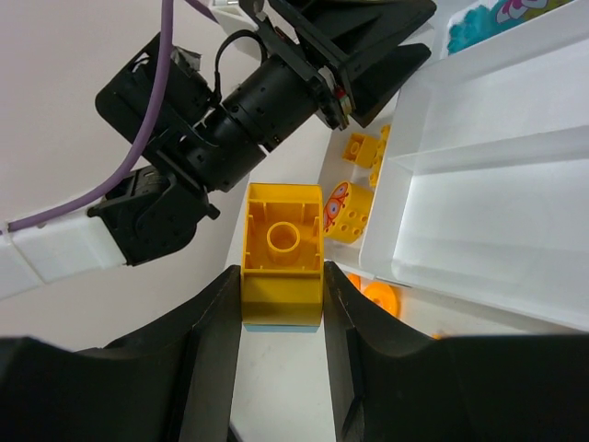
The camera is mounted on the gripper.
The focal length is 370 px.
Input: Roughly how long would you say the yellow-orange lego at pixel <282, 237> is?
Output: 5.7 centimetres or so.
